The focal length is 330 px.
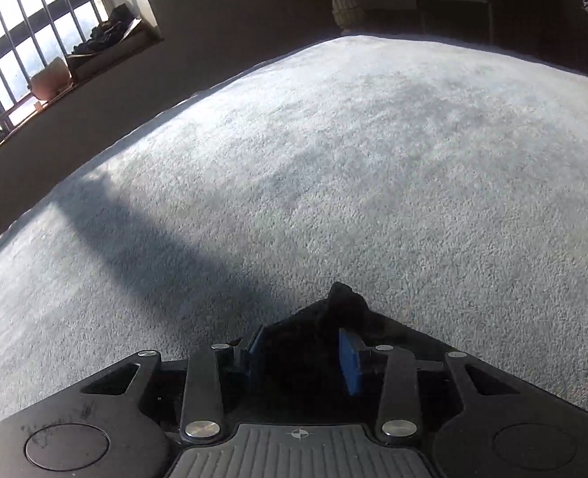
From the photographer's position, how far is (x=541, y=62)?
15.68 inches

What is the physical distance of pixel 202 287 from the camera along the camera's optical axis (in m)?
0.214

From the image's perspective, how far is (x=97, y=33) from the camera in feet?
3.622

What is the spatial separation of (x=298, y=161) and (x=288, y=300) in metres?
0.149

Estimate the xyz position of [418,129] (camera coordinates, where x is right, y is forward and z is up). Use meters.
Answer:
(0.117, 0.289, 0.105)

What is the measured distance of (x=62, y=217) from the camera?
38.3cm

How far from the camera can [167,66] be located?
1074 mm

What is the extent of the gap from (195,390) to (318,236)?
15.4 centimetres

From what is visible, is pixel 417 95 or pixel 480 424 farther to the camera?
pixel 417 95

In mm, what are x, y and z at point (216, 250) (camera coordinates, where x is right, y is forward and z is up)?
(-57, 238, -8)

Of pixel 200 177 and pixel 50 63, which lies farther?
pixel 50 63

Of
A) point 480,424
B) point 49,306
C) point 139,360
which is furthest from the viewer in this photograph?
point 49,306

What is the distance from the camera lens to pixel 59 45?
121.9 centimetres

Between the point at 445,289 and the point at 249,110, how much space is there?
0.362 m

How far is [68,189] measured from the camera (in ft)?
1.490

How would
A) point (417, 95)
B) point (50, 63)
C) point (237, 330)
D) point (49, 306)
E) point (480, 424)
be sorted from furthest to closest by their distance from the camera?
point (50, 63)
point (417, 95)
point (49, 306)
point (237, 330)
point (480, 424)

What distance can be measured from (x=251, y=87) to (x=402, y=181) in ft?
1.242

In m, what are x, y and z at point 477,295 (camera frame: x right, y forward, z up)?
(0.097, 0.156, -0.029)

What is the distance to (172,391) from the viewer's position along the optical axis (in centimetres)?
8.7

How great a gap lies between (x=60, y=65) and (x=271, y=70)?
1260mm

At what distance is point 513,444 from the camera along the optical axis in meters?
0.049

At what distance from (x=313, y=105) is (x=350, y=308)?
0.303m

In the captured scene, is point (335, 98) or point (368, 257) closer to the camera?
point (368, 257)
